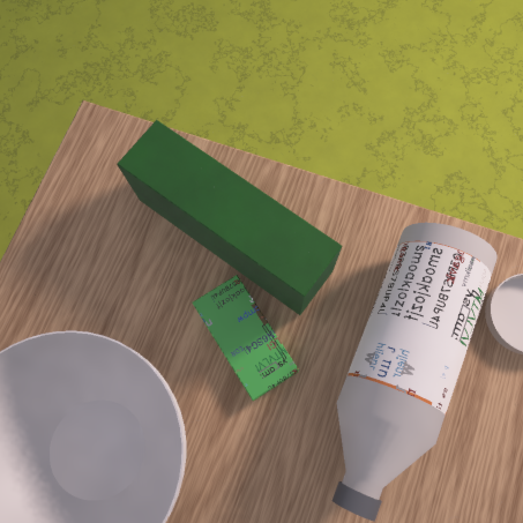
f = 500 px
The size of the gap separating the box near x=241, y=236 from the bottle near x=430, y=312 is 3.7 cm.
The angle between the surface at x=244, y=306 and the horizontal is 0°.
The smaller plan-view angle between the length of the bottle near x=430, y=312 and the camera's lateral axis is 67°.
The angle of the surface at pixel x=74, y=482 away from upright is 90°.
